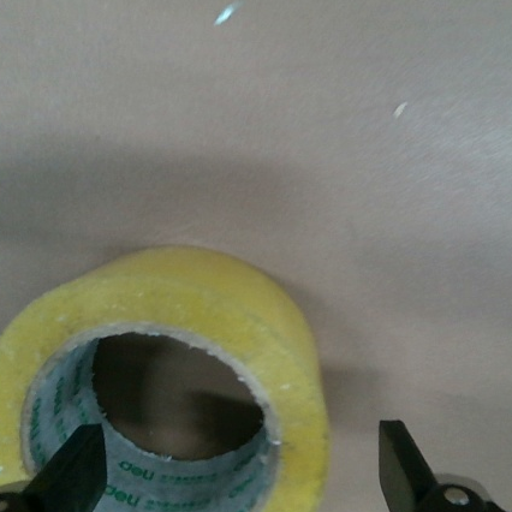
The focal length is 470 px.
the move, not forward, that aims the claw at the tape at pixel (252,494), in mm? -> right: 4 and down: 11
Where along the depth axis is the tape at pixel (252,494), counting from the camera, in mm? Digits only. -> 146
